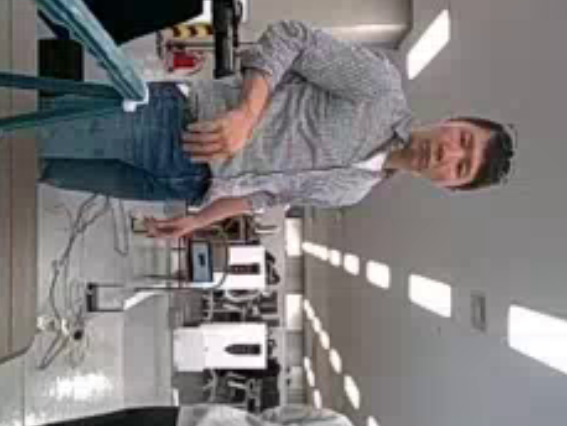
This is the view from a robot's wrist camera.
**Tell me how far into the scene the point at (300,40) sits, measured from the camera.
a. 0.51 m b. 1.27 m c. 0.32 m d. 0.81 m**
b

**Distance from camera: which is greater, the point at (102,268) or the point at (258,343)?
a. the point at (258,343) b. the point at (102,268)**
a

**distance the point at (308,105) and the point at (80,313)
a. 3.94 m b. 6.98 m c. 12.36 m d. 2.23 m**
d

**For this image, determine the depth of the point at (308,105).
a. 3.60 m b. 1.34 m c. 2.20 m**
b

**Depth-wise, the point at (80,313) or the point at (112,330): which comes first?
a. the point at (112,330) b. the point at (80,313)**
b

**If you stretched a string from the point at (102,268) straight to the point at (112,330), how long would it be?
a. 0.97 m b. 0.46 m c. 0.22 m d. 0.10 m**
b

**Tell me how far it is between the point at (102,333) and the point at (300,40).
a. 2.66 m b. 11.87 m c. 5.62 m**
a

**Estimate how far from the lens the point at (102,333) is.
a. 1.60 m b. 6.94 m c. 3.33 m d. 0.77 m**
c

